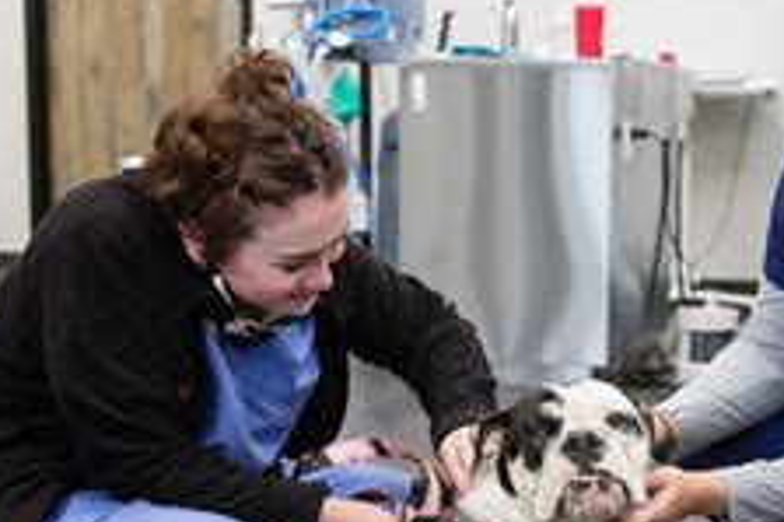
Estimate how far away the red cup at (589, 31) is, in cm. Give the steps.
Opposite edges: (589, 3), (589, 59)
True size ≈ 14.7 cm
Size in the image = 59 − 3 = 56 px
Focal length ≈ 1910 px
Distance from the camera = focal length × true size ÷ size in the image = 1910 × 14.7 ÷ 56 = 501.4 cm
